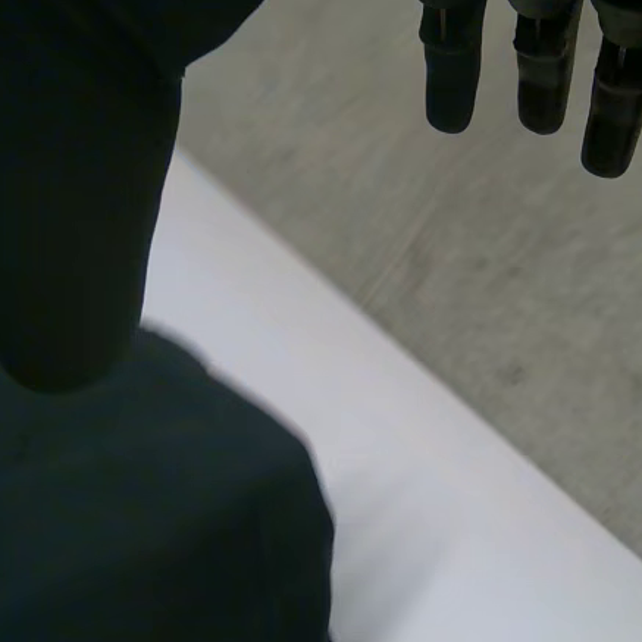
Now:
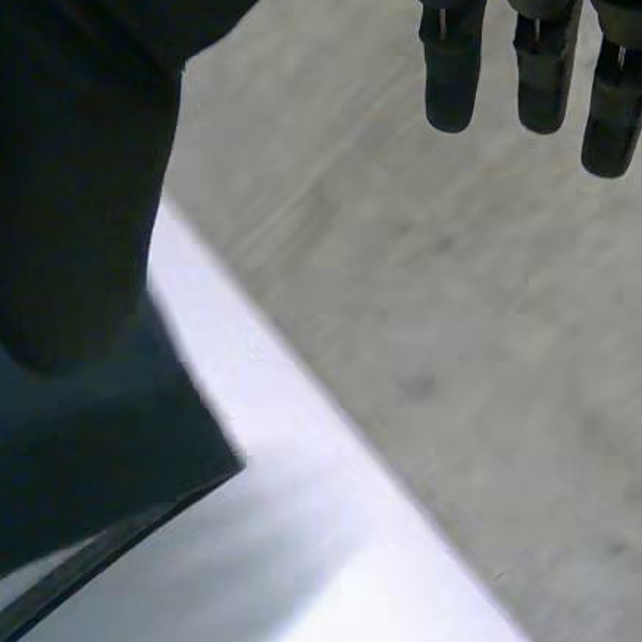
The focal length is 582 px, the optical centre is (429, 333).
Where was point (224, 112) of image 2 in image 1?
[338, 199]
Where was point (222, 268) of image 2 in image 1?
[358, 310]
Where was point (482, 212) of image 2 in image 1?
[535, 244]
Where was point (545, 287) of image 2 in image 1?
[589, 292]
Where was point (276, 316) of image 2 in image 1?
[402, 338]
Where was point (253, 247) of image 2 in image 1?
[377, 292]
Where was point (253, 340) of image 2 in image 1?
[392, 361]
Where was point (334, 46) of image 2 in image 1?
[407, 138]
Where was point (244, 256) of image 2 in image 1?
[372, 299]
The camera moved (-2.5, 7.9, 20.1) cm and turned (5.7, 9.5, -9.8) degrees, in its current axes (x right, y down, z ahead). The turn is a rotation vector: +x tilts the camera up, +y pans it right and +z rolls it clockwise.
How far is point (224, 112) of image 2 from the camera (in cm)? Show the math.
Same point in image 1: (338, 199)
Lens distortion: small
Without the rotation = (338, 199) rotated by (-5.7, -9.5, 9.8) degrees = (259, 233)
Parallax in y = 233 − 112 = 121 px
Pixels from centre = 233 − 333 = -100 px
Depth = (focal length × move down − pixels from centre × move ahead) ÷ parallax = (582 × 7.9 − (-100) × 20.1) ÷ 121 = (4597.8 − (-2010)) ÷ 121 = 6607.8 ÷ 121 = 54.6 cm
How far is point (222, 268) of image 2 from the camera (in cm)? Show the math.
Same point in image 1: (358, 310)
Lens distortion: small
Without the rotation = (358, 310) rotated by (-5.7, -9.5, 9.8) degrees = (258, 347)
Parallax in y = 347 − 268 = 79 px
Pixels from centre = 347 − 333 = 14 px
Depth = (focal length × move down − pixels from centre × move ahead) ÷ parallax = (582 × 7.9 − 14 × 20.1) ÷ 79 = (4597.8 − 281.4) ÷ 79 = 4316.4 ÷ 79 = 54.6 cm
